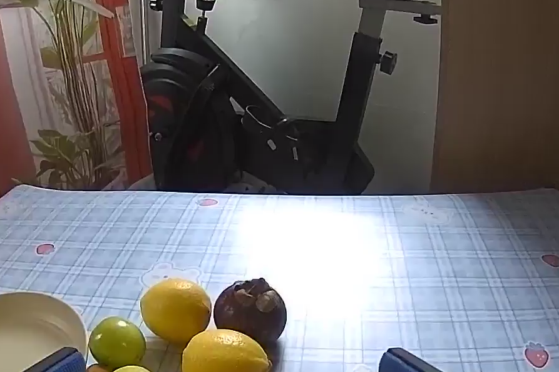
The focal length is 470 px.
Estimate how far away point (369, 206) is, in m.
0.58
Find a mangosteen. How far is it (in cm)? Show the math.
Location: (251, 308)
Endpoints: (219, 295), (286, 320)
Size in pixels = sqrt((286 - 219)^2 + (320 - 295)^2) = 72 px
Real size ≈ 6.0 cm
Depth = focal length * real size / size in pixels = 470 * 6.0 / 72 = 39.2 cm
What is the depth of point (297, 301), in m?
0.45
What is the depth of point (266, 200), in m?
0.62
